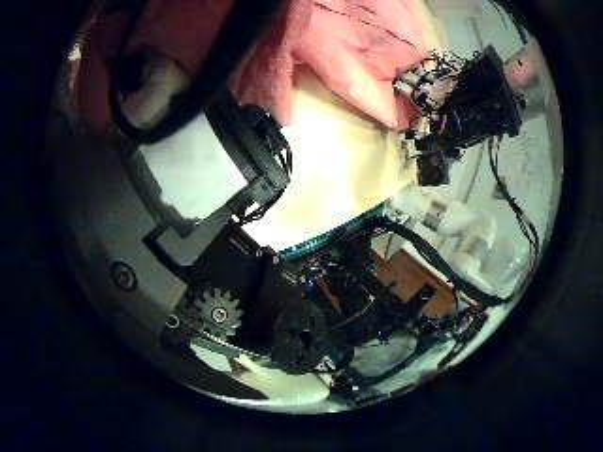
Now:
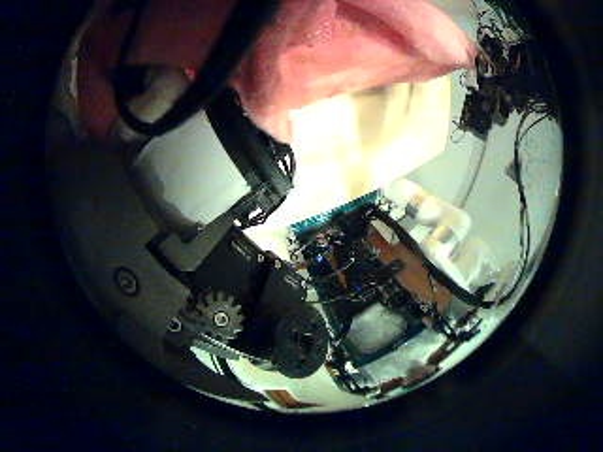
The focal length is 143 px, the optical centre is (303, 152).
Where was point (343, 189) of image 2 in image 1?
[352, 199]
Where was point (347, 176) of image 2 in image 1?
[359, 178]
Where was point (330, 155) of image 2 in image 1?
[338, 142]
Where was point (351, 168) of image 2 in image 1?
[364, 167]
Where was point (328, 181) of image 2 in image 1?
[333, 187]
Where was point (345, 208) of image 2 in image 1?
[347, 225]
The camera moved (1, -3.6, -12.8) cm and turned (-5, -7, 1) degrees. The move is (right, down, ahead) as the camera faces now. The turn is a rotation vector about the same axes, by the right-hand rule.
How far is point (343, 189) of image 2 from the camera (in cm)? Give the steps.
Match in image 1: (352, 199)
Lens distortion: small
Corrected for the turn = (352, 199) rotated by (5, 7, -1) degrees = (372, 187)
Disparity in x = 372 − 343 = 29 px
Pixels from centre = 372 − 303 = 69 px
Depth = (focal length × move right − pixels from centre × move ahead) ÷ disparity = (143 × 1 − 69 × (-12.8)) ÷ 29 = (143 − (-883.2)) ÷ 29 = 1026.2 ÷ 29 = 35.4 cm
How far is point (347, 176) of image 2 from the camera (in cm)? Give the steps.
Match in image 1: (359, 178)
Lens distortion: small
Corrected for the turn = (359, 178) rotated by (5, 7, -1) degrees = (380, 165)
Disparity in x = 380 − 347 = 33 px
Pixels from centre = 380 − 303 = 77 px
Depth = (focal length × move right − pixels from centre × move ahead) ÷ disparity = (143 × 1 − 77 × (-12.8)) ÷ 33 = (143 − (-985.6)) ÷ 33 = 1128.6 ÷ 33 = 34.2 cm
